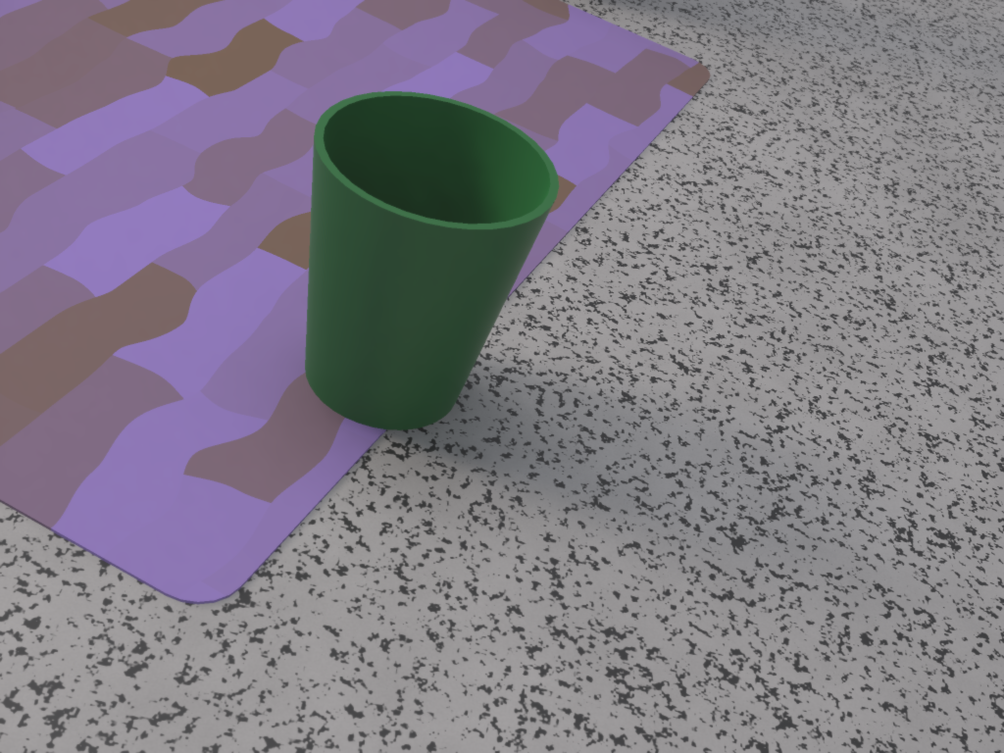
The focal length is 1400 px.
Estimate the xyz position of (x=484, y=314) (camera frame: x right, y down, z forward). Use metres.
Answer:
(-0.006, -0.021, 0.468)

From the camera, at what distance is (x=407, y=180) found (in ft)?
1.647

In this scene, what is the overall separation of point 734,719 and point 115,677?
18.6 centimetres

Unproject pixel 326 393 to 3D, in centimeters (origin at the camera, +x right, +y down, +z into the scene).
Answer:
(-6.2, 0.6, 49.3)

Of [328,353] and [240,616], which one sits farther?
[328,353]

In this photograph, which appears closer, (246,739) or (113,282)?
(246,739)

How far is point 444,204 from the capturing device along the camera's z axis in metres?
0.506

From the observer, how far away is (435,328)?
18.11 inches

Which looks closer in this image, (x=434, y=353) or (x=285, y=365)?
(x=434, y=353)

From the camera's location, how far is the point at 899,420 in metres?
0.579

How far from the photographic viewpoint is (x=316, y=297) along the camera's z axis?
1.554ft

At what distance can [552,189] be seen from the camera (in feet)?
1.508

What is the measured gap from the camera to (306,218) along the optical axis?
1.912 ft

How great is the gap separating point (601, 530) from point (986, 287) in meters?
0.300

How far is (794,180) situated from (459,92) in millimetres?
177

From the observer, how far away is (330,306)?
46.6cm

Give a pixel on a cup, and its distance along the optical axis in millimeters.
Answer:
(410, 271), 440 millimeters

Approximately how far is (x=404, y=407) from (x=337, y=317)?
0.042m
